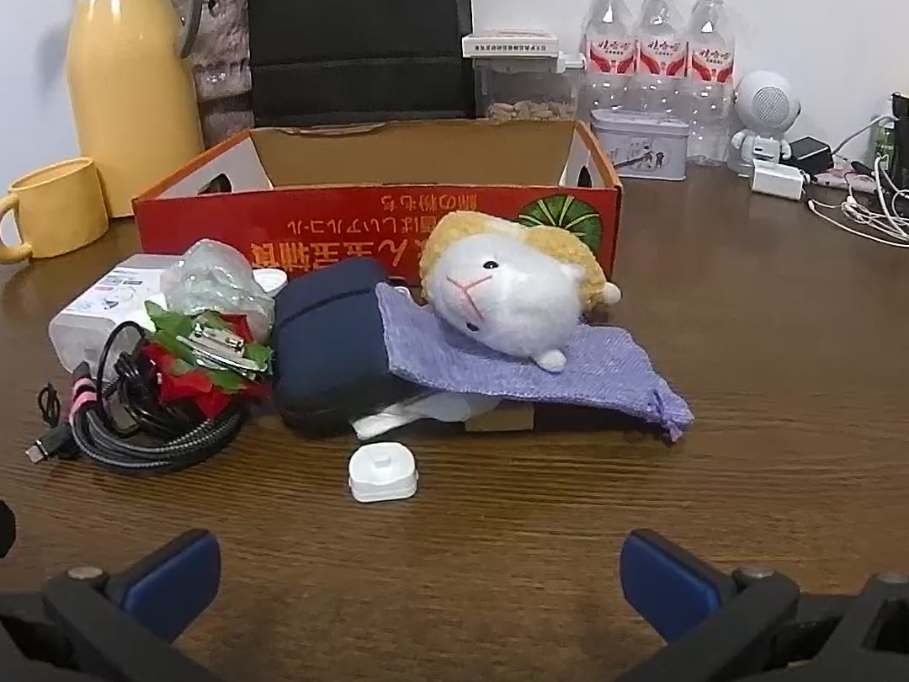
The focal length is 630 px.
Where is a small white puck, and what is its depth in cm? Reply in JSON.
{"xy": [385, 466], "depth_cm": 25.3}
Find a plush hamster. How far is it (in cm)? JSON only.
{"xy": [492, 287], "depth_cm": 25.8}
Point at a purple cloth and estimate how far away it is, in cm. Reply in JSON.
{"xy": [609, 370], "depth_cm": 29.0}
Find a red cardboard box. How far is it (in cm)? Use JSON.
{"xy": [300, 199], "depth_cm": 37.9}
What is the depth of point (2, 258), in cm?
49.2
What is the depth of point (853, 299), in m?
0.384
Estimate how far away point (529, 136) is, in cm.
55.1
